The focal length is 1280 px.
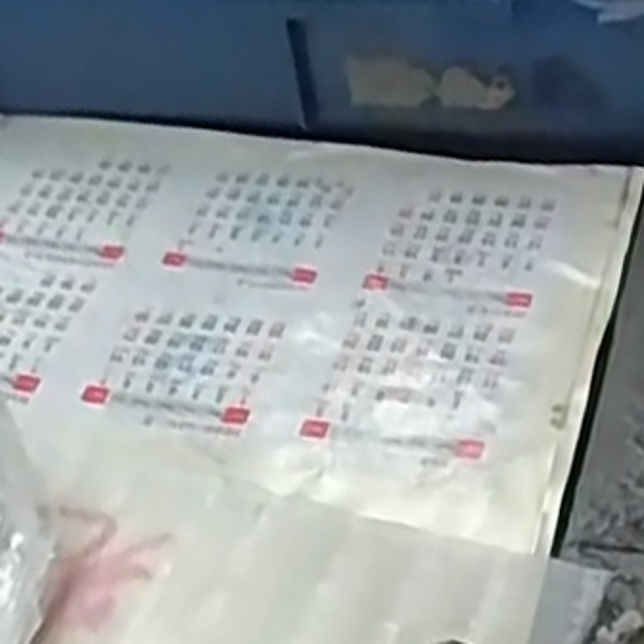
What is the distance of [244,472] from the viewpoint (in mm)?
412

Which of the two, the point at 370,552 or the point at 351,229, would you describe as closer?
the point at 370,552

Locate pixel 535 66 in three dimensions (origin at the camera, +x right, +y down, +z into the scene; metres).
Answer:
(0.081, -0.096, 0.483)

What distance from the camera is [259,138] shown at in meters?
0.540

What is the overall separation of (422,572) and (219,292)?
0.155m

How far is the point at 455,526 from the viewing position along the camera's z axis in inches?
14.99

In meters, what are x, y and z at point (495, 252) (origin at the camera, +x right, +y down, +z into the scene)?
(0.065, -0.026, 0.478)

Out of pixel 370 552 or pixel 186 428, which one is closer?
pixel 370 552

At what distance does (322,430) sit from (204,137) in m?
0.177

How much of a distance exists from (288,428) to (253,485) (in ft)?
0.094

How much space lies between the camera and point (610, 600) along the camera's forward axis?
0.359 meters

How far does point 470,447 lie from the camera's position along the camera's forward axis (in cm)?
40.6

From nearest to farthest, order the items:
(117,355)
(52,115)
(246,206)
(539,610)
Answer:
1. (539,610)
2. (117,355)
3. (246,206)
4. (52,115)

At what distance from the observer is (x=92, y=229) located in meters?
0.525

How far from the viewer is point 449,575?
37.0cm

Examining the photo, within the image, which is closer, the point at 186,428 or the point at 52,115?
the point at 186,428

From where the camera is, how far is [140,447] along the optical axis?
0.432 m

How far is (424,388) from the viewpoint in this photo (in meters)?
0.430

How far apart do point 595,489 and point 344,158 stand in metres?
0.198

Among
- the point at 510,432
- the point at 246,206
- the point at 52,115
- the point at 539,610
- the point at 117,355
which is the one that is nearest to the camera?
the point at 539,610

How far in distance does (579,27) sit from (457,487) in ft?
0.584

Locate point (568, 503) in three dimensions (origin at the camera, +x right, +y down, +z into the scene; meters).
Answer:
(0.075, 0.055, 0.384)

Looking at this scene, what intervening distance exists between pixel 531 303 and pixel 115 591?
0.175 metres
